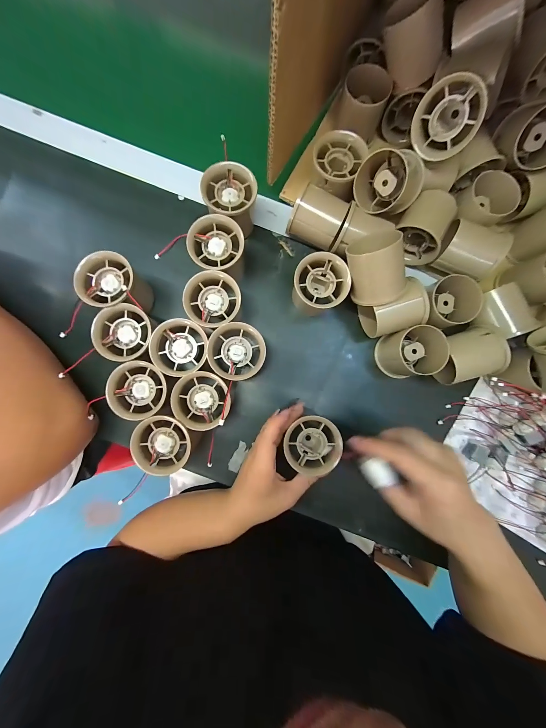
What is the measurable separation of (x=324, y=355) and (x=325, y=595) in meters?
0.29

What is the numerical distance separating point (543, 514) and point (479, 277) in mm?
273

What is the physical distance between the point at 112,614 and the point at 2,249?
56.9 cm

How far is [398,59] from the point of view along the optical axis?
0.26 m

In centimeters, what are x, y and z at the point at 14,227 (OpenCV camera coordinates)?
(-45.0, -23.8, 43.6)

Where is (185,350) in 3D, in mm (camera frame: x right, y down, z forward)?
(-87, -13, 248)

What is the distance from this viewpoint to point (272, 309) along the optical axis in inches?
12.34

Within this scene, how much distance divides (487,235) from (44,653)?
584 millimetres

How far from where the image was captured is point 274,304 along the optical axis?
31.2 cm

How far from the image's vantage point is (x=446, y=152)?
0.781 ft

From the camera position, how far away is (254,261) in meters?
0.30

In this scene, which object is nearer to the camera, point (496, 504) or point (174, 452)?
point (174, 452)

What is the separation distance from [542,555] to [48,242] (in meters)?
0.88

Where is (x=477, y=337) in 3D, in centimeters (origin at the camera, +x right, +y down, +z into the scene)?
(21.4, -2.8, 26.2)

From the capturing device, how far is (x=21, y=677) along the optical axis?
0.654 feet

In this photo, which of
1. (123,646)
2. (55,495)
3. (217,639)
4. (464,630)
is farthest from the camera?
(55,495)

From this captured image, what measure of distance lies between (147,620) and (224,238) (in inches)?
16.30

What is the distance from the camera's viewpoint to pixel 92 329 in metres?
0.24

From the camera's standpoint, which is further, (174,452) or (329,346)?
(329,346)

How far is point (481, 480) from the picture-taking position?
0.948 feet

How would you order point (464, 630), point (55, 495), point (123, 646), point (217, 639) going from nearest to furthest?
point (464, 630) < point (123, 646) < point (217, 639) < point (55, 495)

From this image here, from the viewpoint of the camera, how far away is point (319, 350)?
314 mm

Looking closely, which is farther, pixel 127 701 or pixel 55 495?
pixel 55 495
